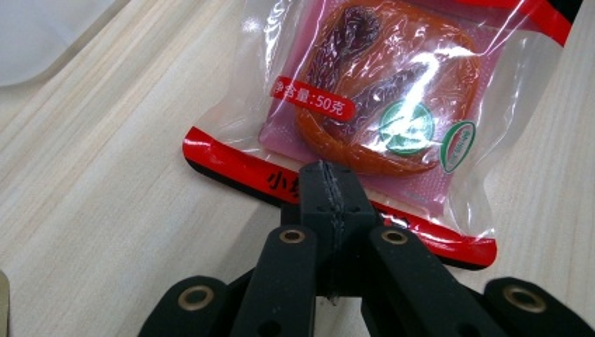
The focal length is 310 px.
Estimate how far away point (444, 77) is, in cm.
10.2
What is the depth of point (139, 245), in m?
0.107
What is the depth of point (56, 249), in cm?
10.5
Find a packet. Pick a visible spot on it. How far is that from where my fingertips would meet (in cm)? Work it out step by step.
Where the fingertips would meet: pixel (323, 188), depth ≈ 11.4 cm
Packet: pixel (389, 87), depth ≈ 10.1 cm
Ahead = object depth - fingertip depth = 10.1 - 11.4 = -1.3 cm
Right of the fingertips ≈ 2.1 cm
Down from the fingertips ≈ -3.4 cm
Total distance = sqrt(ahead^2 + right^2 + down^2) = sqrt((-1.3)^2 + 2.1^2 + (-3.4)^2) = 4.2 cm
